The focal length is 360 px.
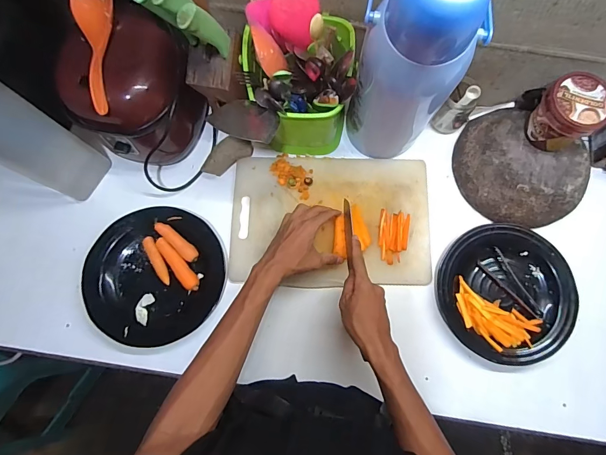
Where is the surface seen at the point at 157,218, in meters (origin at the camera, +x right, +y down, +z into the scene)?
(-0.250, -0.015, 0.636)

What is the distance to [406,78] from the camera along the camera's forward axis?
416mm

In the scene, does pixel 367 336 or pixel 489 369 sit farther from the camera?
pixel 489 369

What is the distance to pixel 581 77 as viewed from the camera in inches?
20.20

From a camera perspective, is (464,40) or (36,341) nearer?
(464,40)

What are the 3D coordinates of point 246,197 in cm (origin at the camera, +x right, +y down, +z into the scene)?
(-10.0, -5.4, 66.1)

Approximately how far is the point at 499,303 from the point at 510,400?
0.153 m

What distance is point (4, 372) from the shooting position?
3.455ft

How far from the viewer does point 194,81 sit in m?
0.519

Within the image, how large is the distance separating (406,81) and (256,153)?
0.338 metres

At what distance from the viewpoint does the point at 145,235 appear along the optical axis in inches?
25.35

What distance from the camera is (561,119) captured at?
0.510 meters

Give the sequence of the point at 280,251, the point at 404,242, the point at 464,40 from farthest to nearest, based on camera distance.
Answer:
1. the point at 404,242
2. the point at 280,251
3. the point at 464,40

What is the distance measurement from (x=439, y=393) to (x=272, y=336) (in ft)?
0.949

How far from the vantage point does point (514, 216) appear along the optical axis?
0.599 meters

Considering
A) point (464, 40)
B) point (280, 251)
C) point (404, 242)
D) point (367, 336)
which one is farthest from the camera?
point (404, 242)

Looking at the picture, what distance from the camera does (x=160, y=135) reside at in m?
0.593

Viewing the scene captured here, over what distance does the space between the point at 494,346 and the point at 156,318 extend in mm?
560

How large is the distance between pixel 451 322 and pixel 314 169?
353 mm

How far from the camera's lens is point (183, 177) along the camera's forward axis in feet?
2.248

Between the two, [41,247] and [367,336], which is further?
[41,247]

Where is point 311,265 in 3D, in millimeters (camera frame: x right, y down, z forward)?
(14, 59, 554)

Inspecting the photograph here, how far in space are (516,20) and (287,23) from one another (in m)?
0.319
